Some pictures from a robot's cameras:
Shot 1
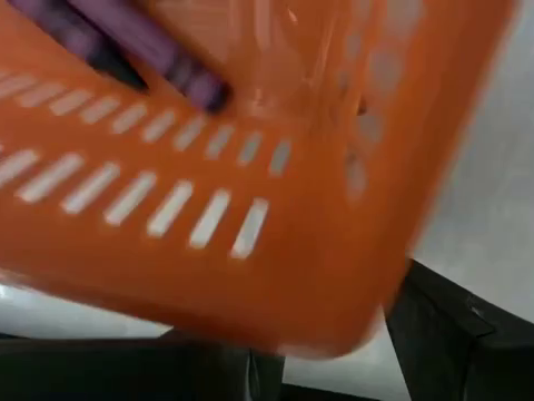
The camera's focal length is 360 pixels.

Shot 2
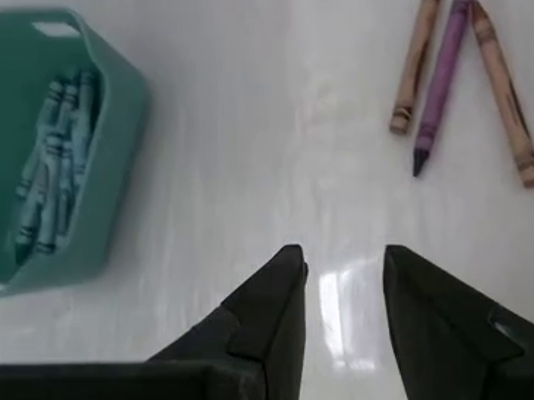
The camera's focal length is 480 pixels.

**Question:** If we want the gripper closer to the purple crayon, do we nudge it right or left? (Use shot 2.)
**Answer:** Right

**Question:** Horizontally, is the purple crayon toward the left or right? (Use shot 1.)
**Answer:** Left

